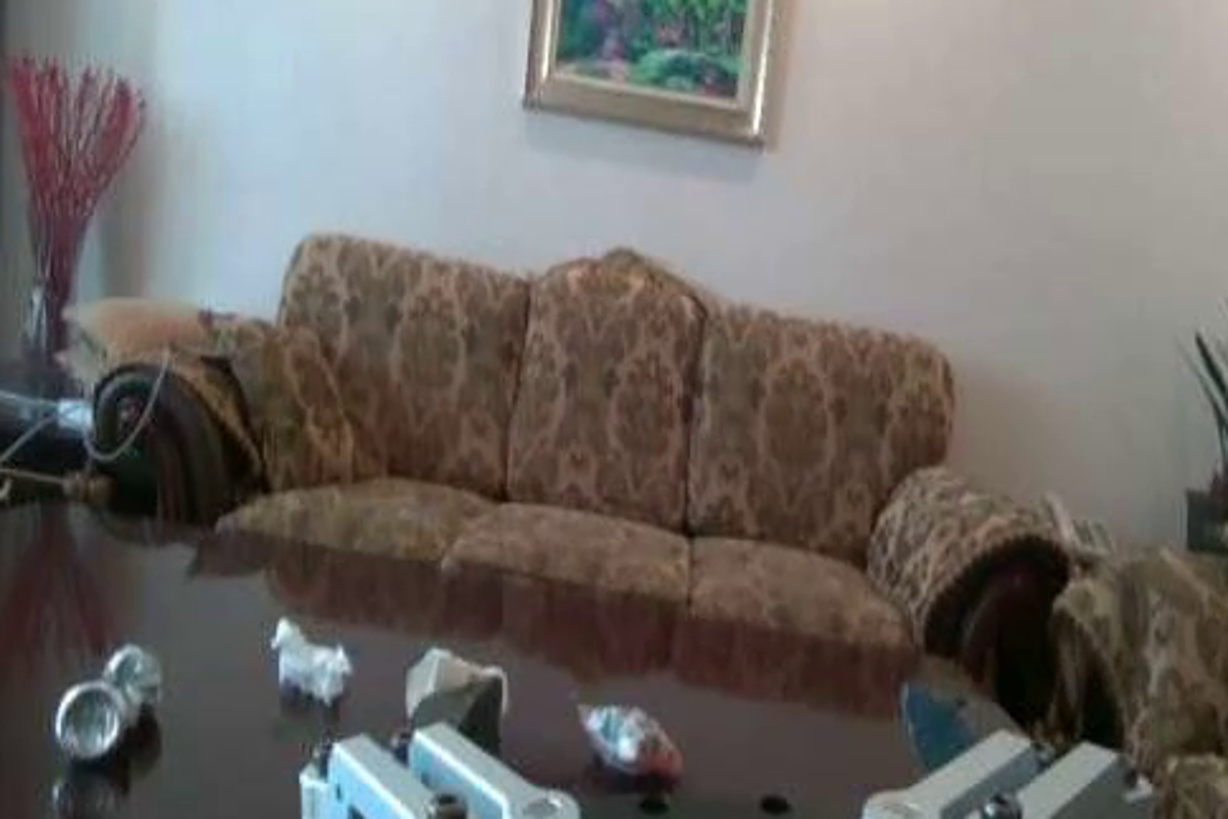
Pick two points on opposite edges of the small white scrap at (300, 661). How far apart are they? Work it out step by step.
Real size ≈ 9.5 cm
Opposite edges: (272, 647), (342, 682)
Apparent size = √((342 − 272)² + (682 − 647)²) = 78 px
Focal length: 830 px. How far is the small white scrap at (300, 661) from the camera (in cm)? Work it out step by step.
Depth = focal length × real size ÷ apparent size = 830 × 9.5 ÷ 78 = 101.1 cm
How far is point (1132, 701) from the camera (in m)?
1.555
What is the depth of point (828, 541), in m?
2.392
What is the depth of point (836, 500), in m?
2.400
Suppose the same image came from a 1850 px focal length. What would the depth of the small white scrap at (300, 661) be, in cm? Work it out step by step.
Depth = focal length × real size ÷ apparent size = 1850 × 9.5 ÷ 78 = 225.3 cm
